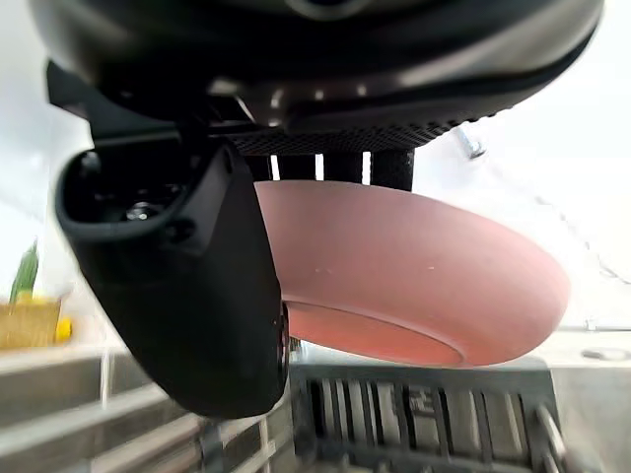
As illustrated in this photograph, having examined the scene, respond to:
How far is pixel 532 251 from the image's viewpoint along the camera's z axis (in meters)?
0.095

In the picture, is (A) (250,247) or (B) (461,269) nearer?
(A) (250,247)

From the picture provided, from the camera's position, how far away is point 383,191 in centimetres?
8.3

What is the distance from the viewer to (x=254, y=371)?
6.9 cm

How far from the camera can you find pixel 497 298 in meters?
0.094

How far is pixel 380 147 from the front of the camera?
0.091m

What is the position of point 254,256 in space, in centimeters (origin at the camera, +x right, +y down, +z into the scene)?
(-1.4, 0.4, 6.4)

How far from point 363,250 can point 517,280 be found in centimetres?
5.3

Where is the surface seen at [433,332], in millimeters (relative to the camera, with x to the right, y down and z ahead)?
(36, 30, 94)

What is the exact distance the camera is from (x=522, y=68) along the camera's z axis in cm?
4.6

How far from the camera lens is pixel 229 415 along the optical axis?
7.3 centimetres

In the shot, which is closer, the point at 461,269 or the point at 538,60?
the point at 538,60

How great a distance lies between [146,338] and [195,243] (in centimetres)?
2.2

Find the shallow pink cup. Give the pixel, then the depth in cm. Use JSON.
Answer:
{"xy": [414, 276], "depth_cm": 8.6}

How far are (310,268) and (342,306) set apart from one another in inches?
0.58

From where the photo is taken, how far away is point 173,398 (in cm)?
6.7
